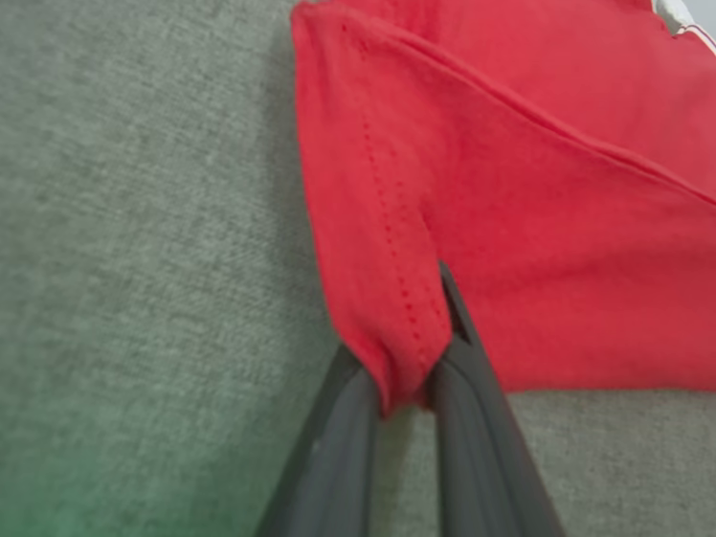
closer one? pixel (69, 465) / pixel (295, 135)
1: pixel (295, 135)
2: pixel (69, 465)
2
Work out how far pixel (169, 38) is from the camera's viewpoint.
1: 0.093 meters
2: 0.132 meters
1
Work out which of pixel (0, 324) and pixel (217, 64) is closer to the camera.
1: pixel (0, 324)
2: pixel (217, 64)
1
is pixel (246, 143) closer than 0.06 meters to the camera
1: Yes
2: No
2
